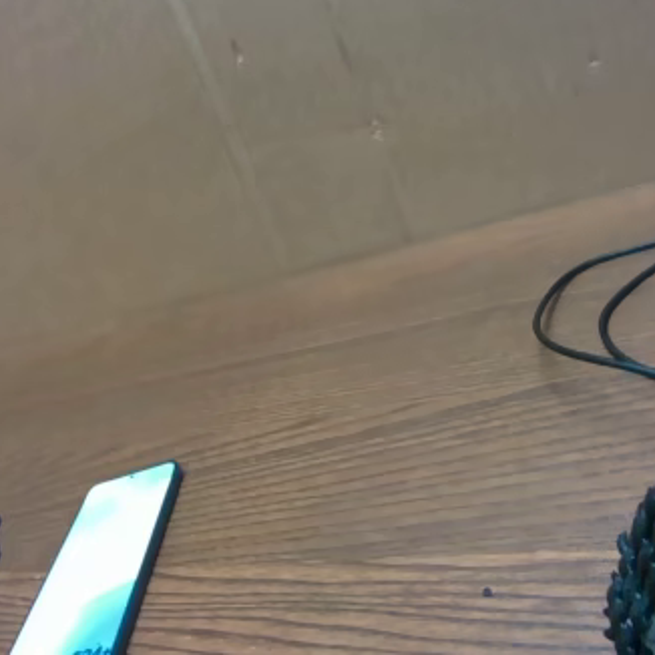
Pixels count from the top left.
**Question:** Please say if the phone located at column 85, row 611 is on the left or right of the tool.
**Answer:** The answer is left.

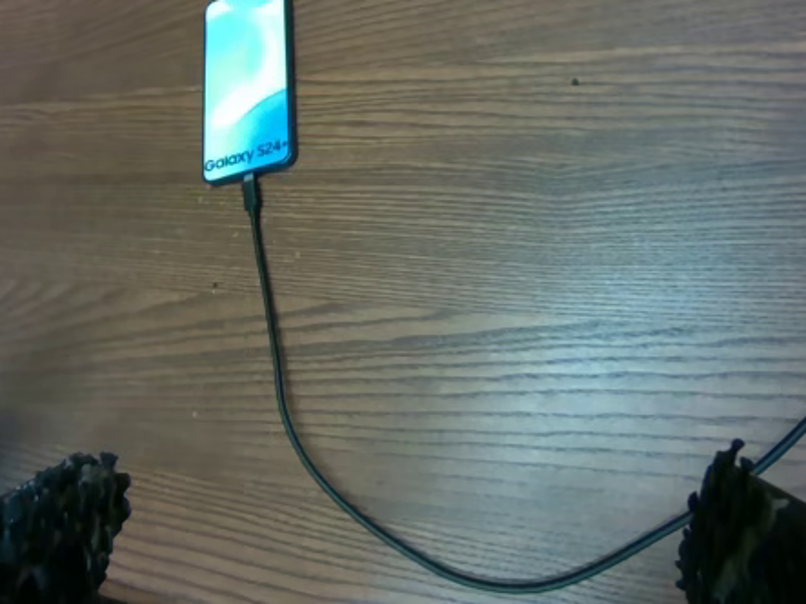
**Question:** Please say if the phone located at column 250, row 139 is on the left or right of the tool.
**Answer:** The answer is left.

